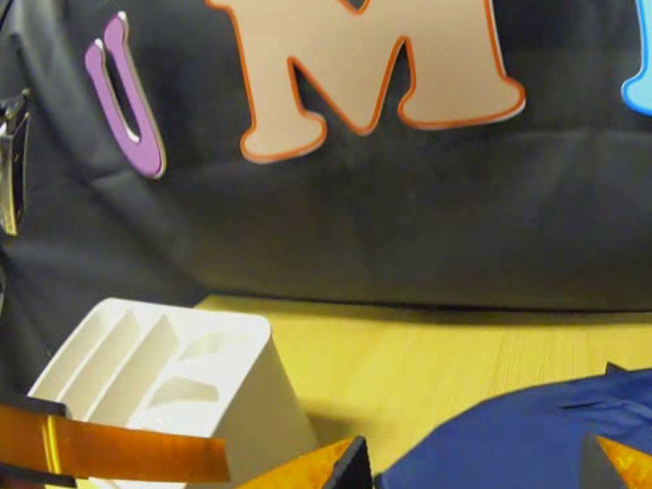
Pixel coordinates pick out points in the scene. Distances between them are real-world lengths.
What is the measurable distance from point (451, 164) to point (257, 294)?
0.449 m

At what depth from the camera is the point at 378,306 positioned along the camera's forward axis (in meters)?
0.723

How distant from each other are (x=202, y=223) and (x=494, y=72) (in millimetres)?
514

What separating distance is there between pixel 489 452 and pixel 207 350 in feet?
0.968

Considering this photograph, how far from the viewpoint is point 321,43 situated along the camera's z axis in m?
0.480

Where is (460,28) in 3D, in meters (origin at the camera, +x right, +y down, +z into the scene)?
(0.131, -0.290, 0.420)

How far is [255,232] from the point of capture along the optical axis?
2.225 feet

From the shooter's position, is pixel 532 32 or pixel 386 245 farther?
pixel 386 245

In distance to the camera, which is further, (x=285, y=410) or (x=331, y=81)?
(x=331, y=81)

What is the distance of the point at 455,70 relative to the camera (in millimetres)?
448

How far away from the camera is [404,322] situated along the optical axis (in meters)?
0.656

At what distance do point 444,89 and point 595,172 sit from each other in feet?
0.724

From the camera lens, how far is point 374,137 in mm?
531

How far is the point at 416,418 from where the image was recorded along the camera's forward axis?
17.65 inches

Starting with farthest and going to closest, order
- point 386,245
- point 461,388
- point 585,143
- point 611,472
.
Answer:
point 386,245 → point 461,388 → point 585,143 → point 611,472

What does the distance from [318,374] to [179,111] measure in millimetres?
484

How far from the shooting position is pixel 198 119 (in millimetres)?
599

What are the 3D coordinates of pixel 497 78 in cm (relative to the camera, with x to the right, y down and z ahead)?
(18.4, -22.6, 43.5)

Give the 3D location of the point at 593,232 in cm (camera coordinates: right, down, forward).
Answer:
(33.9, -2.2, 46.6)

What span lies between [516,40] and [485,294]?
1.329 feet

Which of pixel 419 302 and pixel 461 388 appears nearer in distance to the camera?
pixel 461 388

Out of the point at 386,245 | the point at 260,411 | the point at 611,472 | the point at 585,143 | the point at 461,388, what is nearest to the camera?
the point at 611,472

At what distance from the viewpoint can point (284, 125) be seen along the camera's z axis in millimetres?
552
